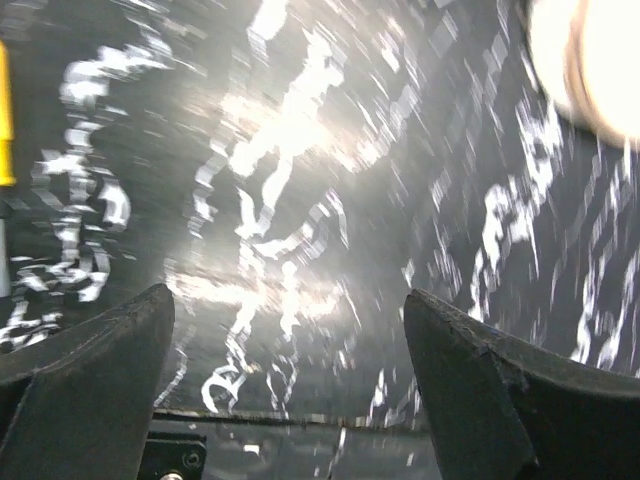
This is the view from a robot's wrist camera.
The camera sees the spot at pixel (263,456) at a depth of 13.4 inches.
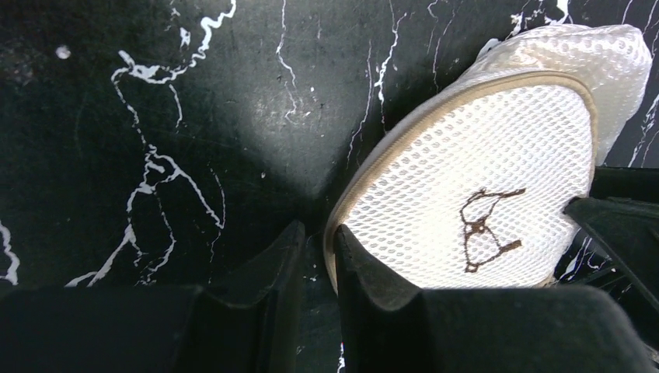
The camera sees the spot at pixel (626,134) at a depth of 9.7 inches.
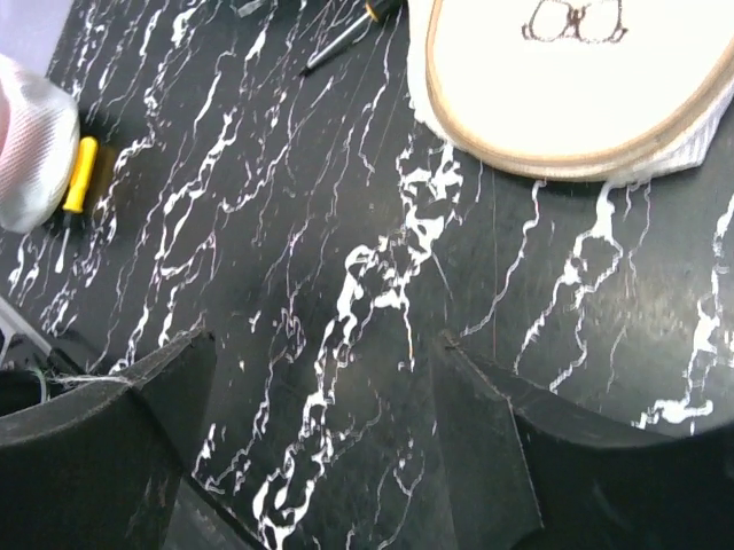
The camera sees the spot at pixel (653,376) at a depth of 9.6 inches.
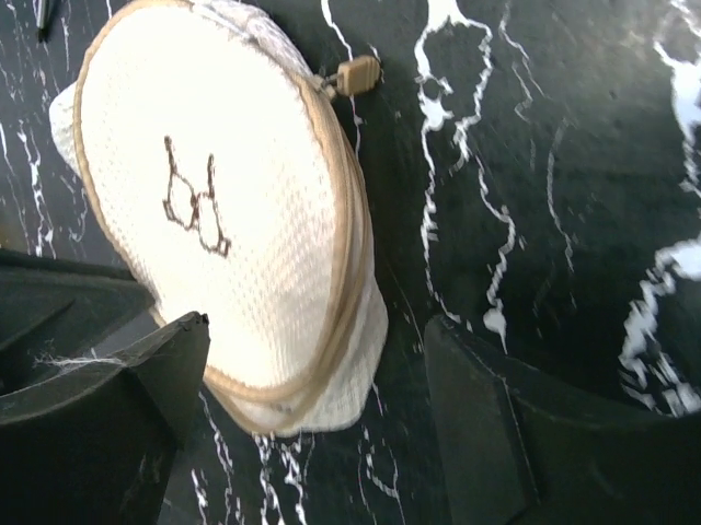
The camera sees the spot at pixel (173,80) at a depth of 6.7 inches.
